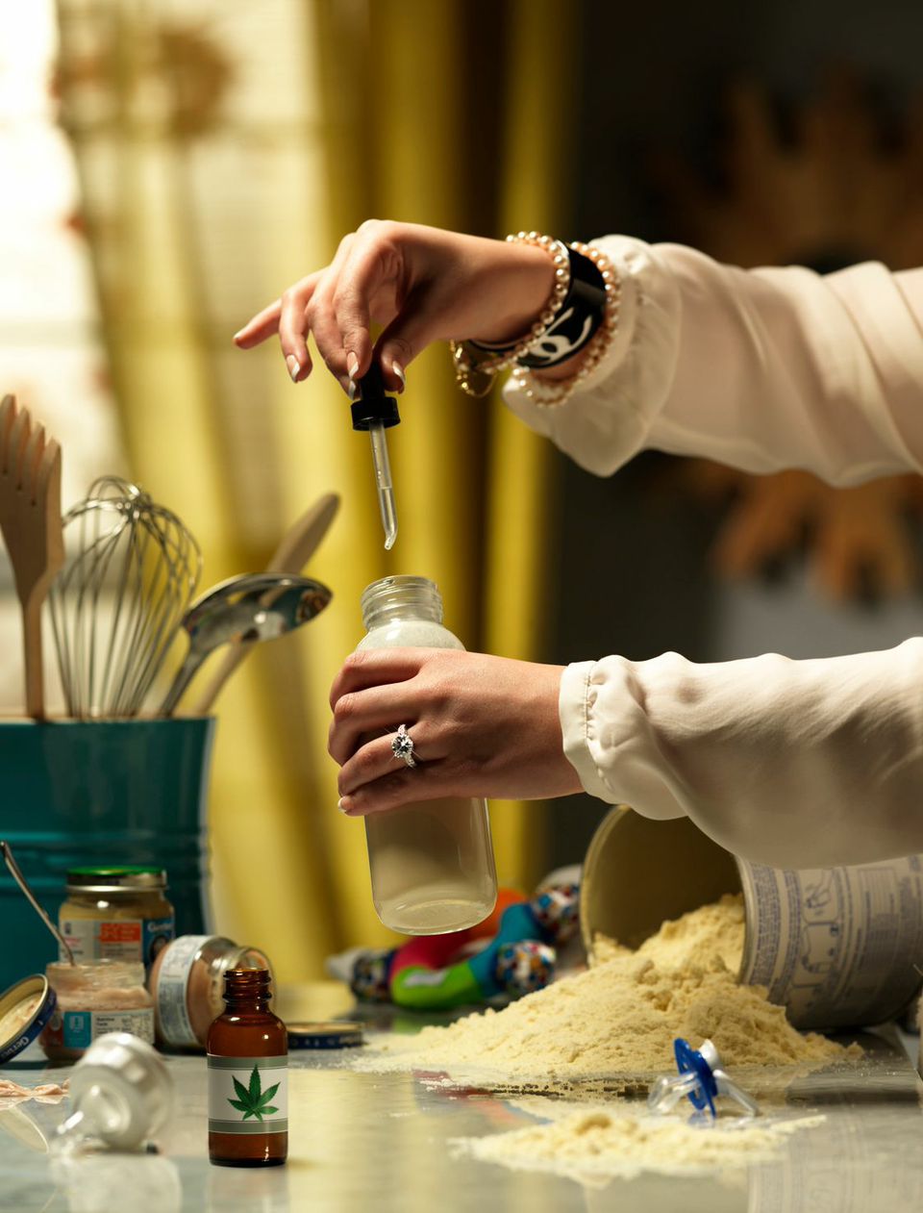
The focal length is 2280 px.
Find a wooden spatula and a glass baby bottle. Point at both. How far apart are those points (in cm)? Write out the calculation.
Wooden spatula: at (278, 563), depth ≈ 120.1 cm
Glass baby bottle: at (436, 831), depth ≈ 93.4 cm
Difference across the image ≈ 14.4 cm
Depth difference = 120.1 − 93.4 = 26.7 cm
Total distance = √(difference across the image² + depth difference²) = √(14.4² + 26.7²) = 30.3 cm
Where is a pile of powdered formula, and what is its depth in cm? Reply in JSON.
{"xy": [622, 1013], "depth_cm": 101.9}
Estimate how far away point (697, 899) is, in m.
1.133
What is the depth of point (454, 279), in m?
1.059
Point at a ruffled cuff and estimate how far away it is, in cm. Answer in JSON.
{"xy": [620, 371], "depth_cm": 116.9}
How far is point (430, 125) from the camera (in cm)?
175.8
